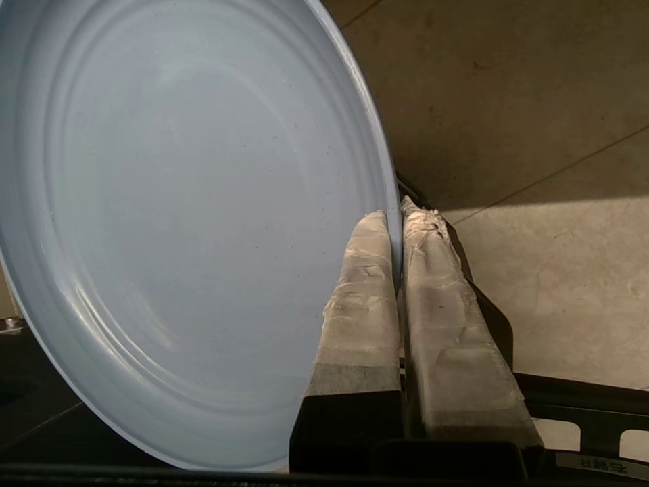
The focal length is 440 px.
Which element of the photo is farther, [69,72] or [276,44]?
[69,72]

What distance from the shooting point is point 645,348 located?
56.1 centimetres

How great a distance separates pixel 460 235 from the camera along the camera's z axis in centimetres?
63.3

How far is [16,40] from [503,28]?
55.8 centimetres

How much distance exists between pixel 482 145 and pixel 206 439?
0.539 metres

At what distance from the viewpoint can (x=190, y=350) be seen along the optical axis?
19.5 cm

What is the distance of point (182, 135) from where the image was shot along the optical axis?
0.174 m

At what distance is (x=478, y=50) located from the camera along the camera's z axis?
0.569 meters

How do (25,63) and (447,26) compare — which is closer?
(25,63)

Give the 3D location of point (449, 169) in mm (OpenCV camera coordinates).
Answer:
(182, -108, 620)

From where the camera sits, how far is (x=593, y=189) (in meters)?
0.546

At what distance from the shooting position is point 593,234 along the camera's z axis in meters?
0.557

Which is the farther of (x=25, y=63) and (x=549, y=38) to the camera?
(x=549, y=38)

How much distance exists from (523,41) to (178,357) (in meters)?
0.569

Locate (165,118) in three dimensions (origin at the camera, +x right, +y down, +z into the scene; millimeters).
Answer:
(-62, -49, 174)

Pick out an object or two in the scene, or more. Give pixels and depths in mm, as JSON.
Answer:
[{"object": "tiled floor", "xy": [602, 270], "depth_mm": 564}, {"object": "dish", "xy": [182, 223], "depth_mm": 187}]

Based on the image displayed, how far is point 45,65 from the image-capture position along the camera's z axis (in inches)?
6.82

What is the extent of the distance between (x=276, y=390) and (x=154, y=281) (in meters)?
0.072
